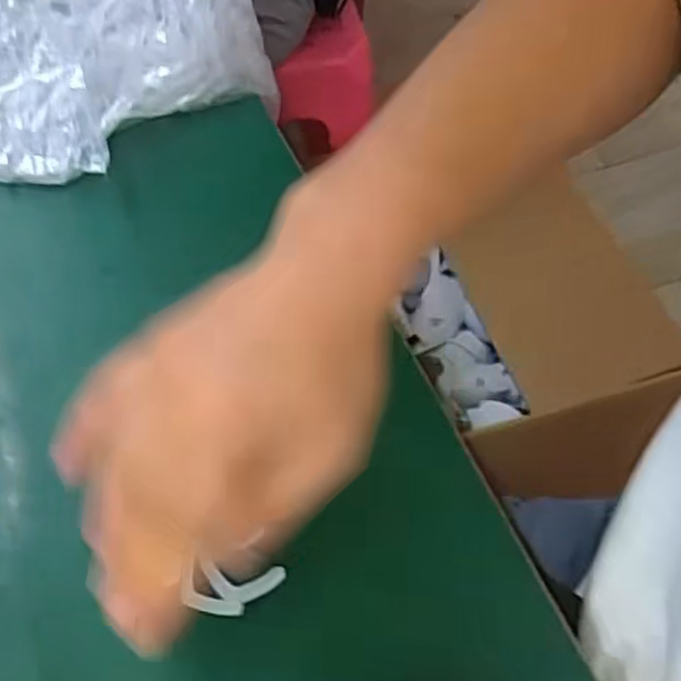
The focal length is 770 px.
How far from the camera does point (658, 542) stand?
0.380m

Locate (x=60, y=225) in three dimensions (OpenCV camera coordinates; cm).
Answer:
(-20.0, -8.0, 52.2)

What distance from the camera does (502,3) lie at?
380 mm

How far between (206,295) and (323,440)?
8.4 cm

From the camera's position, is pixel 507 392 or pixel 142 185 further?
pixel 507 392

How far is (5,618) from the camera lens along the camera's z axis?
13.83 inches

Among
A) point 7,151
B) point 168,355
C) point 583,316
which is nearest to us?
point 168,355

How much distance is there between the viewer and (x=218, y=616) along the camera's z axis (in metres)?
0.367

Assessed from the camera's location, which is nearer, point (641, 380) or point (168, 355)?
point (168, 355)

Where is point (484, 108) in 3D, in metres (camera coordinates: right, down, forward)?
(0.059, -0.099, 0.353)

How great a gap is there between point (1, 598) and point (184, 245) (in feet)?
0.871

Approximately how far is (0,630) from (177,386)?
170mm

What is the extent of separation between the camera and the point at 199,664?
35.1cm

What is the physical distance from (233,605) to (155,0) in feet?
1.620

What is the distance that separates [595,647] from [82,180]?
437 millimetres

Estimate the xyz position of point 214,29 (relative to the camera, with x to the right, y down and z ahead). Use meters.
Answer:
(-0.103, -0.240, 0.603)

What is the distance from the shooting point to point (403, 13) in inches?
71.38

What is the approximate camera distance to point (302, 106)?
43.24 inches

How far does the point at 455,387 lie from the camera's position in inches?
36.60

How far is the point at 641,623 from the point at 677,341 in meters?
0.535

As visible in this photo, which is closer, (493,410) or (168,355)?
(168,355)

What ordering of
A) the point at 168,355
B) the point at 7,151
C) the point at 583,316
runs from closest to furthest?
the point at 168,355 < the point at 7,151 < the point at 583,316

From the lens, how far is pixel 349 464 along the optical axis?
0.312m
